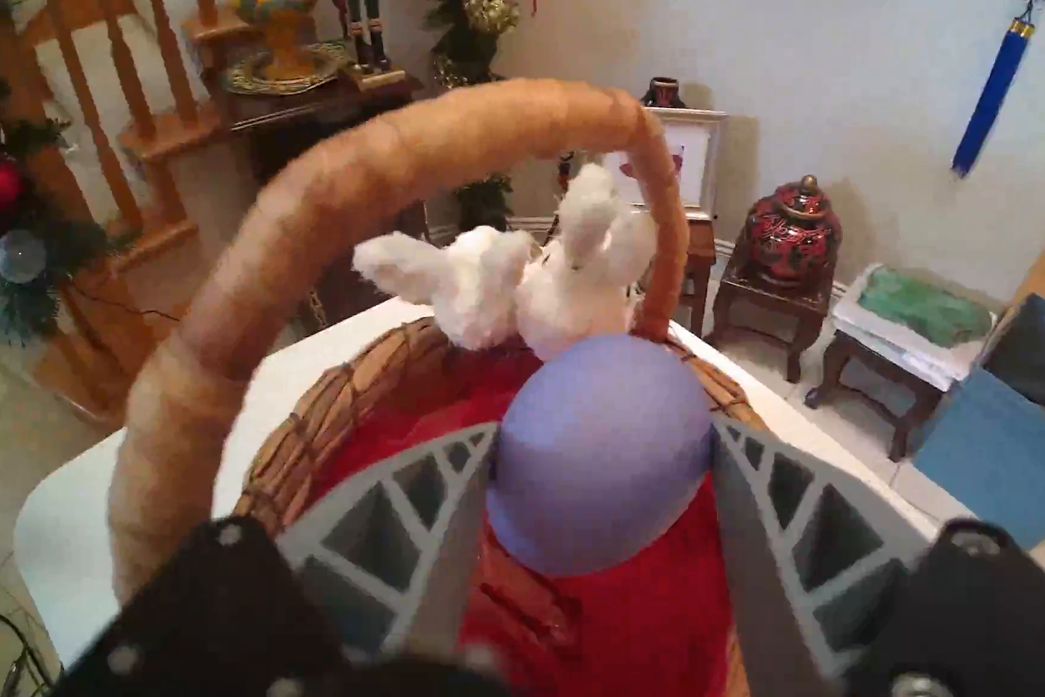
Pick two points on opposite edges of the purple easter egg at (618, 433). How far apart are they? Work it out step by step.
Actual size ≈ 5.3 cm
Endpoints: (504, 547), (685, 367)
Apparent size = √((685 − 504)² + (547 − 367)²) = 255 px
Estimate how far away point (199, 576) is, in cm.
6.3
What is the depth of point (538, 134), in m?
0.12
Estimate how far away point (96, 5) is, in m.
0.91
